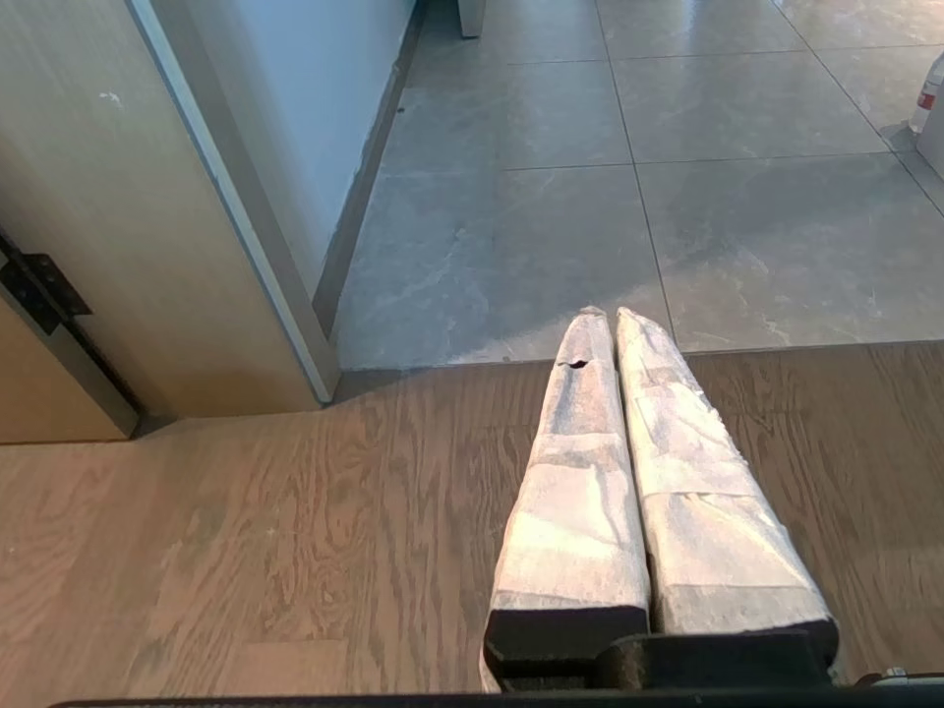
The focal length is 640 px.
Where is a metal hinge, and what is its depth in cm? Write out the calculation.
Position in the image: (36, 283)
Endpoints: (24, 308), (63, 275)
Apparent size = √((63 − 24)² + (308 − 275)²) = 51 px
Actual size ≈ 6.1 cm
Distance = focal length × actual size ÷ apparent size = 640 × 6.1 ÷ 51 = 76.5 cm
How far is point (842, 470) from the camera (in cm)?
88.4
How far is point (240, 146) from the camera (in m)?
0.734
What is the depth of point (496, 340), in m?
1.077
